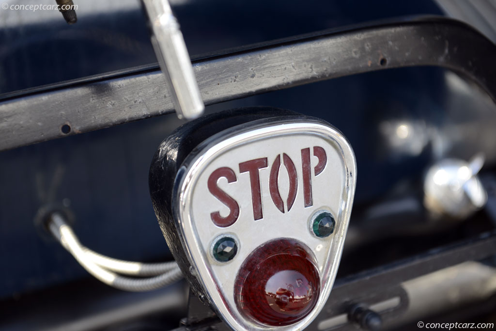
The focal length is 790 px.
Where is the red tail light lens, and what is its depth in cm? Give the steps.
Location: (278, 283)
Endpoints: (251, 318), (305, 247)
Apparent size = √((305 - 251)² + (318 - 247)²) = 89 px
Real size ≈ 6.3 cm
Distance from the camera = focal length · real size / apparent size = 790 · 6.3 / 89 = 55.9 cm
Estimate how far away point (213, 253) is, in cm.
55.3
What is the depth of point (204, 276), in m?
0.557
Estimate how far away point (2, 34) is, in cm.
68.8
